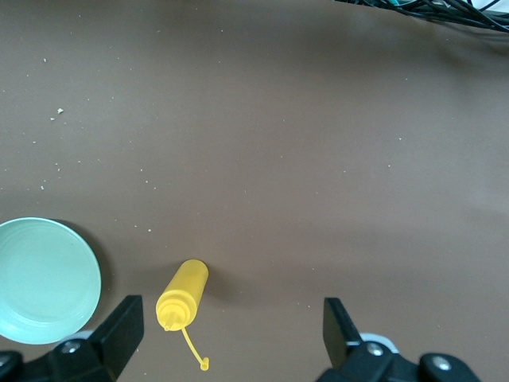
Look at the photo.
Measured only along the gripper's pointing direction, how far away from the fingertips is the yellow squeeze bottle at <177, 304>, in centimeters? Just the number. 18.1
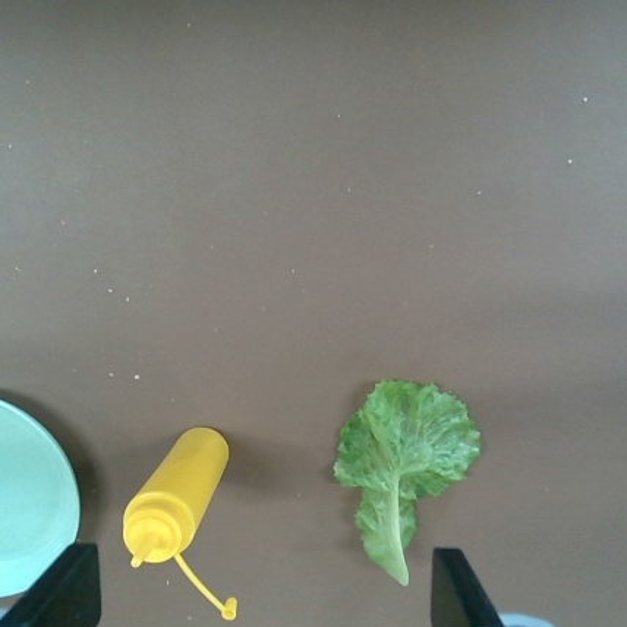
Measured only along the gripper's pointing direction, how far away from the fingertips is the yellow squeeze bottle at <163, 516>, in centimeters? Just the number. 18.3
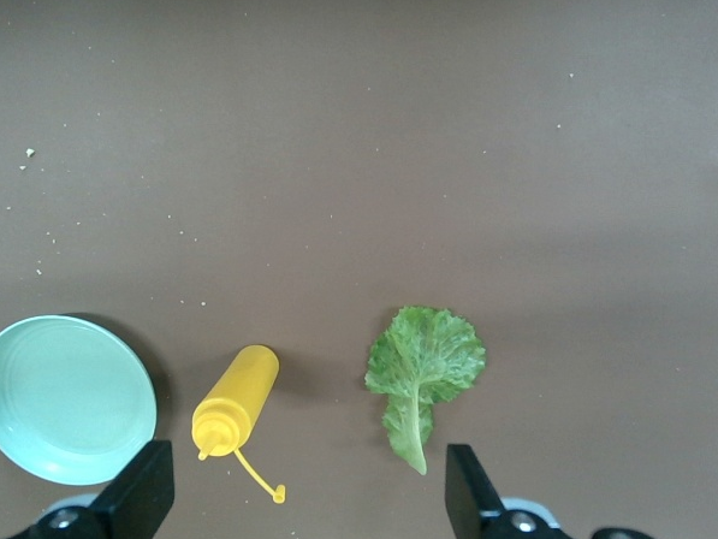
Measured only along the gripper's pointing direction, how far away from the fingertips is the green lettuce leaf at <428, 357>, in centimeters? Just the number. 30.4
